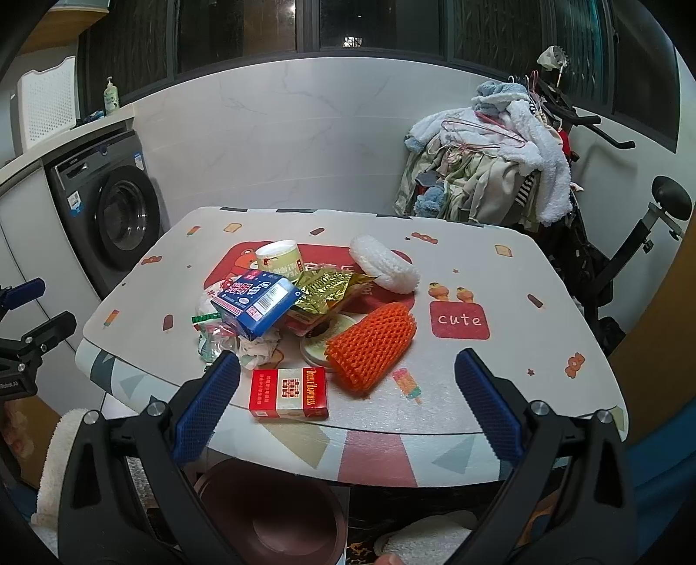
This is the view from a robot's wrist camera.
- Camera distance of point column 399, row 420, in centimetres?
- 26.9cm
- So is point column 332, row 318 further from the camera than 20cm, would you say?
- yes
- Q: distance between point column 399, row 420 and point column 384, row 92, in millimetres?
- 1257mm
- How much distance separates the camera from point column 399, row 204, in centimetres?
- 127.5cm
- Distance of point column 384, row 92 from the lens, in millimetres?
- 1005mm
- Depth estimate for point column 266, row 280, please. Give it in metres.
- 0.321m
